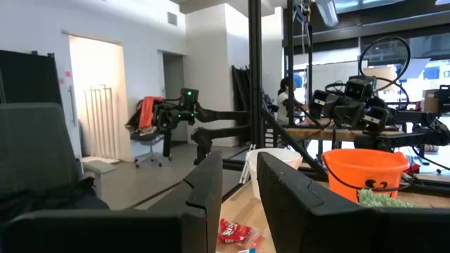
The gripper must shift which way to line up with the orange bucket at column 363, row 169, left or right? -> right
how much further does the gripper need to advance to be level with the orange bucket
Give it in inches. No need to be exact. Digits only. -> 11
